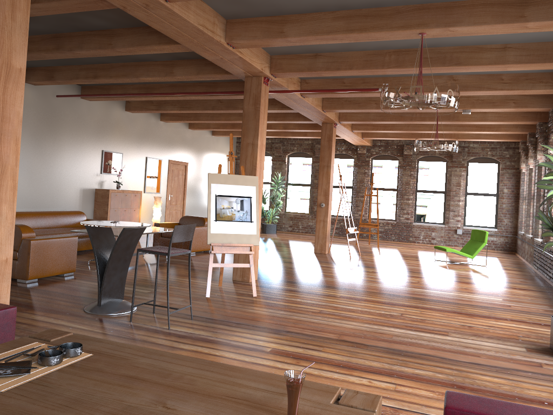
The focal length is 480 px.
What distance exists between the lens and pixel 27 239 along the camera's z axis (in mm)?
6135

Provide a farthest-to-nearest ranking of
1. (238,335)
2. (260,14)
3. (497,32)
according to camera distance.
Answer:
(260,14) → (497,32) → (238,335)

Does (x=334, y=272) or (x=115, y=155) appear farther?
(x=115, y=155)

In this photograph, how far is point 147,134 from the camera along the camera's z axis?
12.5 metres

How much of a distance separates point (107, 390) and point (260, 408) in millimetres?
594

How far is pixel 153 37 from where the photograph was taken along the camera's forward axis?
20.0 ft

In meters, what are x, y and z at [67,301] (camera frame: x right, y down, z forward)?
(-2.34, 1.30, 5.35)

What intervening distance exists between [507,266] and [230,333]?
8730mm

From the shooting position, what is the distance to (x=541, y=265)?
9.80 m

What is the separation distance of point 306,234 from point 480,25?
39.9 ft

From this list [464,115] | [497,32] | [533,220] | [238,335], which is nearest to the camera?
[238,335]

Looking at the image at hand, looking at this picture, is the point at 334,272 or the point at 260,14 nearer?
the point at 260,14

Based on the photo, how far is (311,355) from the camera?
4023mm

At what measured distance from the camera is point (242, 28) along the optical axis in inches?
223

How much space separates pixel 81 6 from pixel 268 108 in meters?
5.70

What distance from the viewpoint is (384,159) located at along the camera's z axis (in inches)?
619

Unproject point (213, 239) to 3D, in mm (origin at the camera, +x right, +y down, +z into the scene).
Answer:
(-808, 696, 6142)

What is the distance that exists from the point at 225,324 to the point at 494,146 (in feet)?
40.1

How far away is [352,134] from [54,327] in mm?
10023

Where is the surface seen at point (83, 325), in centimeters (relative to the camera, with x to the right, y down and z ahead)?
(-180, 131, 448)

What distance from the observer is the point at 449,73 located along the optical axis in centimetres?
749

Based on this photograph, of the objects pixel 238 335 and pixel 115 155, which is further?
pixel 115 155

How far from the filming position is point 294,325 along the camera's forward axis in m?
4.94
